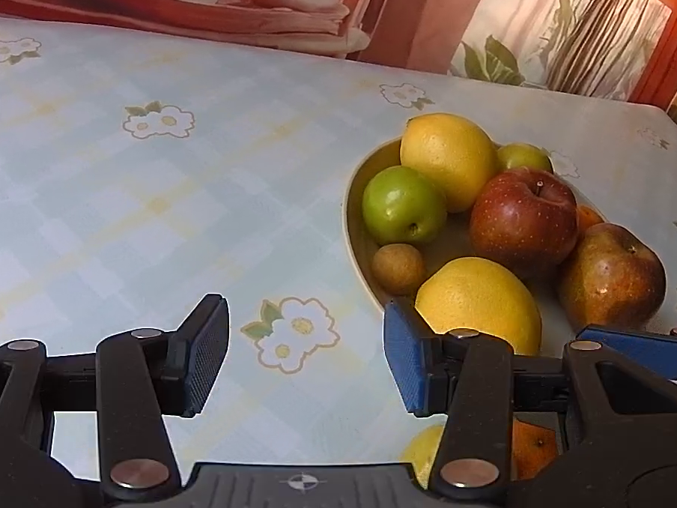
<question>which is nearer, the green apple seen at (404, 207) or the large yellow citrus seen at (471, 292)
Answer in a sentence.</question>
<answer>Between the green apple seen at (404, 207) and the large yellow citrus seen at (471, 292), the one that comes first in depth is the large yellow citrus.</answer>
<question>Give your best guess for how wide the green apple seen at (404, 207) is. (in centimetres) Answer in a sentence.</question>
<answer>The breadth of the green apple seen at (404, 207) is about 4.4 centimetres.</answer>
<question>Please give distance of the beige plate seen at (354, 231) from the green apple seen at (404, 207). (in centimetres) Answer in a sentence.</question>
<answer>The distance of the beige plate seen at (354, 231) from the green apple seen at (404, 207) is about 2.8 centimetres.</answer>
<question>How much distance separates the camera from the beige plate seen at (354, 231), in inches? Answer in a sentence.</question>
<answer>The beige plate seen at (354, 231) appears at a camera distance of 11.0 inches.</answer>
